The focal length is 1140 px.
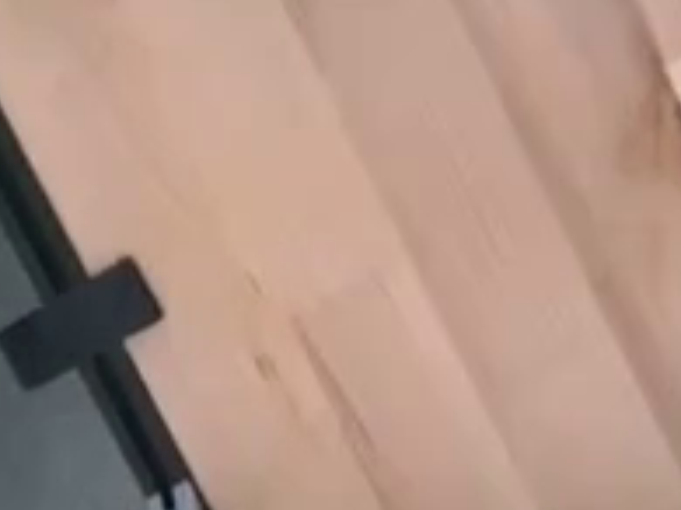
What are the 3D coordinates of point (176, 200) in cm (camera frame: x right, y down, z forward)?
(-5.7, -1.8, 38.9)

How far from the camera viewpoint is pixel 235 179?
38.6 cm

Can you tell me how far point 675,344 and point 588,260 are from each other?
38 millimetres

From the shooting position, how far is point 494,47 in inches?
14.60

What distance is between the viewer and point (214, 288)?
391mm

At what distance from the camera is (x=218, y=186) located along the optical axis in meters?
0.387

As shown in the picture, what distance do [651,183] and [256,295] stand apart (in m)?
0.129

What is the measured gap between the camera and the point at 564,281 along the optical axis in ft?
1.235

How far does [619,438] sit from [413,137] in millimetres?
118

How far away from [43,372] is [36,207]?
0.195 ft

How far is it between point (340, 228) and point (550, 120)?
7.3 centimetres

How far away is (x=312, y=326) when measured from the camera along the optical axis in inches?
15.29

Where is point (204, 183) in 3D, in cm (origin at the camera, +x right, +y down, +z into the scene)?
(-4.7, -2.4, 38.8)

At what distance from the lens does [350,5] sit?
374 millimetres

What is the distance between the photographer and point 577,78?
369 mm

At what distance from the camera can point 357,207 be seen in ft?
1.253

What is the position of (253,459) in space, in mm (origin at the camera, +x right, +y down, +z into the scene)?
(-32, 73, 397)

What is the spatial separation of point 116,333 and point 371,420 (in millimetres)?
93
